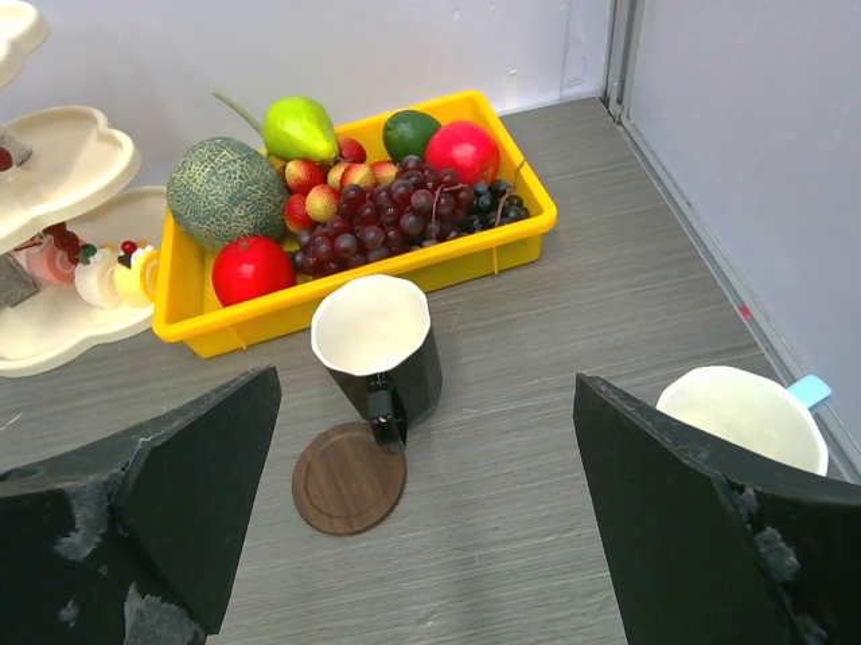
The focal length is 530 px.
the white mug seen at (760, 415) L/R of the jaws	Right.
L/R of the wooden coaster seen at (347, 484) w.r.t. gripper	Left.
the black mug seen at (371, 329) sideways correction	4.1 centimetres to the left.
